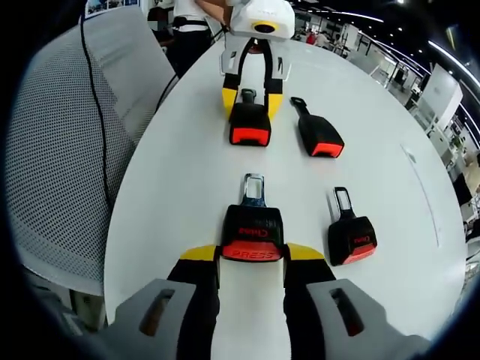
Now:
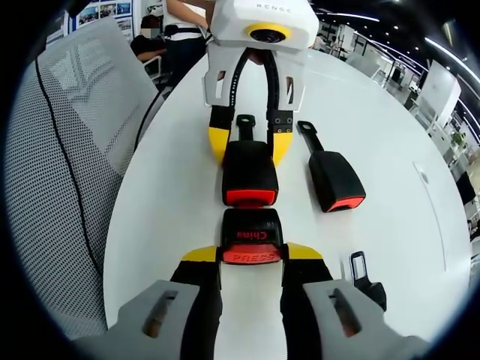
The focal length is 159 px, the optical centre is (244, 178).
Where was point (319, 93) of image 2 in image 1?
[313, 80]
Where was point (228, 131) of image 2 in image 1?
[235, 92]
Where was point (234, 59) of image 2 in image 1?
[242, 44]
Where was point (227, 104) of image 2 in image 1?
[236, 73]
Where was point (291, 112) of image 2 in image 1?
[281, 80]
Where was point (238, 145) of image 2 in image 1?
[242, 106]
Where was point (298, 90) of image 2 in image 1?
[286, 66]
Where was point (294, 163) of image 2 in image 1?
[286, 123]
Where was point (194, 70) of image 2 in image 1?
[204, 58]
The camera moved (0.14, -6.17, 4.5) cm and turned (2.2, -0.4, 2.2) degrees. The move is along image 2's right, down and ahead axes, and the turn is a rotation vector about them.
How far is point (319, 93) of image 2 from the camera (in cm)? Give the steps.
In image 1: (313, 80)
Lens distortion: too large to triangulate
Depth ~ 32.4 cm
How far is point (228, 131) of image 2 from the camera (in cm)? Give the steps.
In image 1: (235, 92)
Lens distortion: too large to triangulate
Depth ~ 15.2 cm
